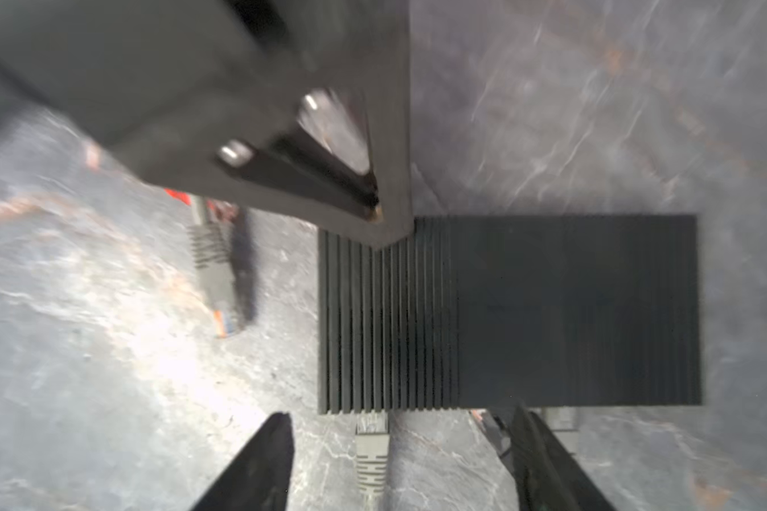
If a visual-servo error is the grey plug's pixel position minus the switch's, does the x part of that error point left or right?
Left.
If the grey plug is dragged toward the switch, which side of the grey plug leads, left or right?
Right.
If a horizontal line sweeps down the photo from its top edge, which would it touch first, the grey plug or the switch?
The switch.
